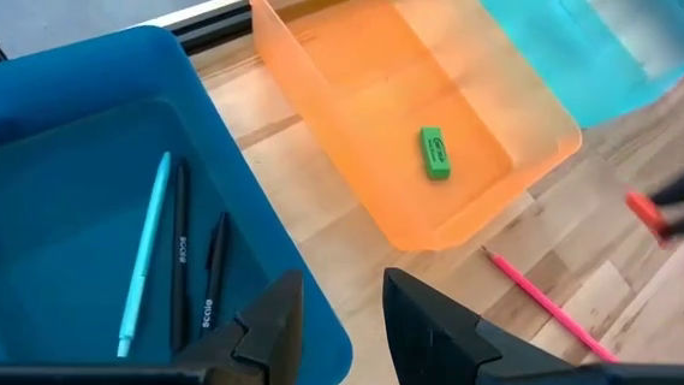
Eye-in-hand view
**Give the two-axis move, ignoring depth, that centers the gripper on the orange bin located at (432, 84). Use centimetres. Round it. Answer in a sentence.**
Adjust 11 centimetres right and 5 centimetres up.

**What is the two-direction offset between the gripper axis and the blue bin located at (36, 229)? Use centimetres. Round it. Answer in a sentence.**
It's 20 centimetres left and 4 centimetres down in the gripper's frame.

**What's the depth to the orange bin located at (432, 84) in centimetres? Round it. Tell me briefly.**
Estimated at 39 centimetres.

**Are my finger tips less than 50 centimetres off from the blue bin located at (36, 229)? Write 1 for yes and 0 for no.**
1

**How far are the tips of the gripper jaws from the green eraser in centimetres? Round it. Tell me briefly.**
Around 28 centimetres, I'd say.

